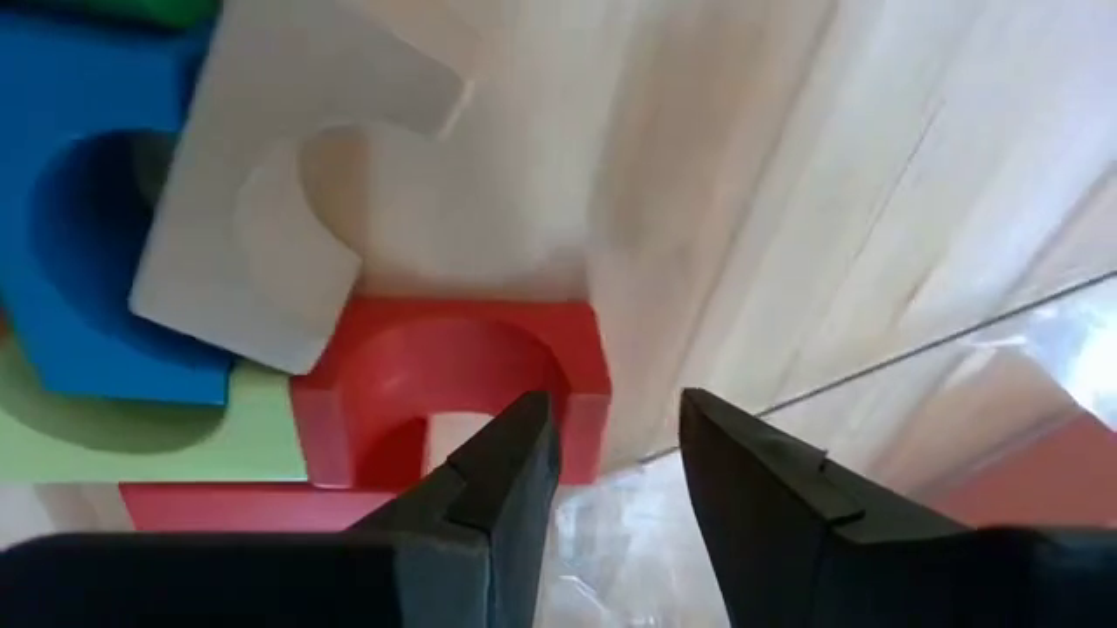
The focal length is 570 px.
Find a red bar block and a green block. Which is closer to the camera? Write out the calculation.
Red bar block: at (424, 358), depth ≈ 12.8 cm
Green block: at (75, 438), depth ≈ 10.4 cm
Depths: 10.4 < 12.8
Answer: green block
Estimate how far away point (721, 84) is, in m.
0.11
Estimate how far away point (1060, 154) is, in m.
0.12
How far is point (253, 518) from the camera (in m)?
0.12
